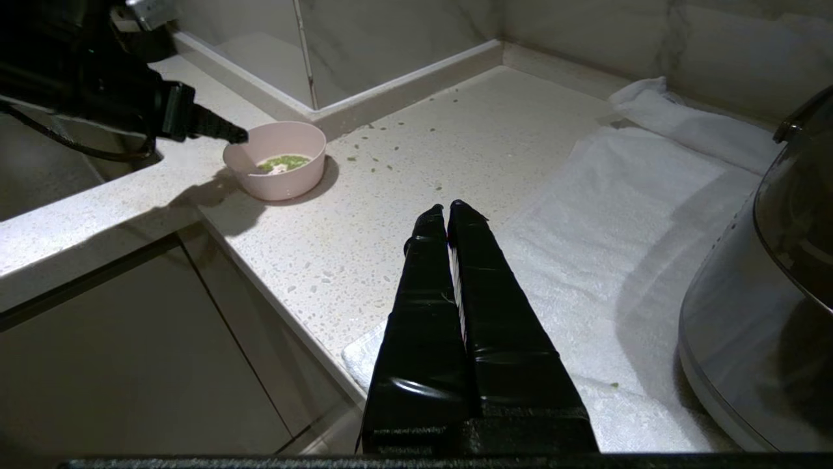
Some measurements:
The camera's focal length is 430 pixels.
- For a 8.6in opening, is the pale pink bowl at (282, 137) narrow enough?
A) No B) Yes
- B
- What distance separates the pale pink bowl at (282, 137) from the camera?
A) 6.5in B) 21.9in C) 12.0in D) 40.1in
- B
